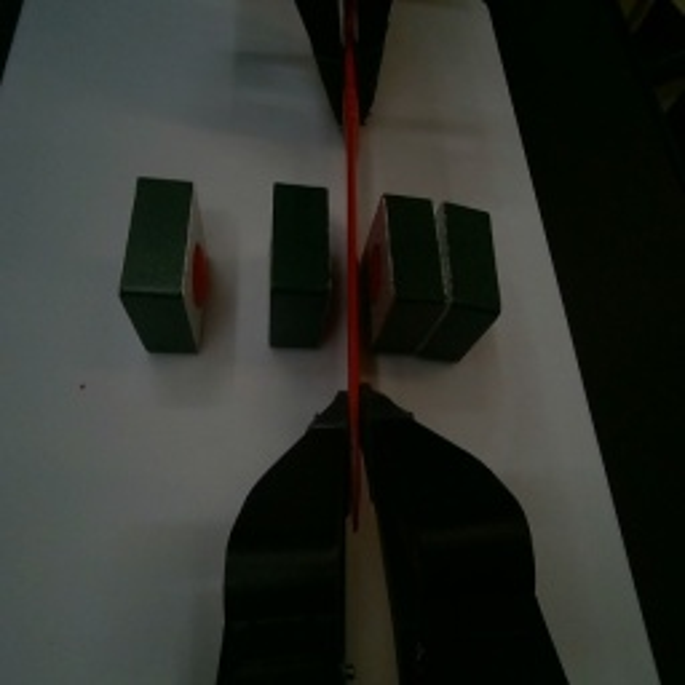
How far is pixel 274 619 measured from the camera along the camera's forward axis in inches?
2.77

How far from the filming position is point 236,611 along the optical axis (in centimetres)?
7.0
